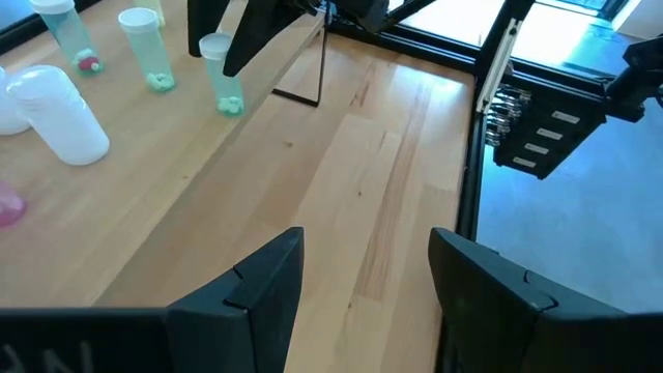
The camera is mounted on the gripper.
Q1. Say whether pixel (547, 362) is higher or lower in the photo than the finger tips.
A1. lower

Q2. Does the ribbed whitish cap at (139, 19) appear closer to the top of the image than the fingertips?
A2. yes

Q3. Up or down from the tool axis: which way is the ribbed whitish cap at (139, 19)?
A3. up

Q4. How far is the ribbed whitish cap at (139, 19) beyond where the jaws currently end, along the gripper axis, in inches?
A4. roughly 7 inches

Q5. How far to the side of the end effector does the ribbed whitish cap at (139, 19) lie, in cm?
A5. 16 centimeters to the left

